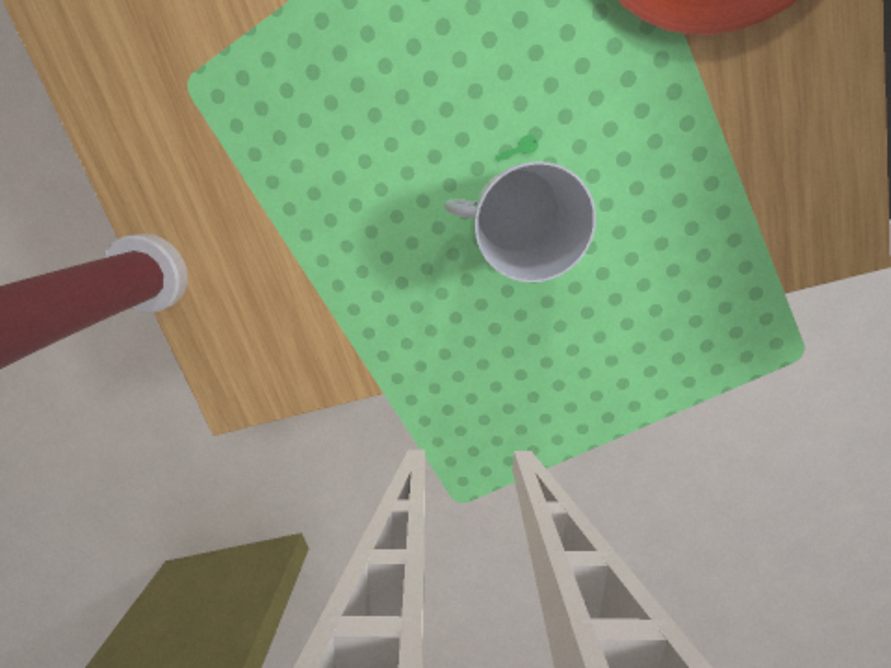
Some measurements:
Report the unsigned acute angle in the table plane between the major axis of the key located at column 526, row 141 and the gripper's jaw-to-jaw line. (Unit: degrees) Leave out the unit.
23

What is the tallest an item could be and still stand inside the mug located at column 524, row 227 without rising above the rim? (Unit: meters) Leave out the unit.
0.122

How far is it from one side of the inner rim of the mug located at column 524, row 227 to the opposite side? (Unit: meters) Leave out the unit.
0.092

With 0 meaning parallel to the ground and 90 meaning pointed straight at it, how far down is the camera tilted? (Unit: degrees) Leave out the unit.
71

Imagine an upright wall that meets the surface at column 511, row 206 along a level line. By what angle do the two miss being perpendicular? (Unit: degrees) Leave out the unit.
0

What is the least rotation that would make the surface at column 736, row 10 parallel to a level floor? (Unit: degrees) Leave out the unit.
17

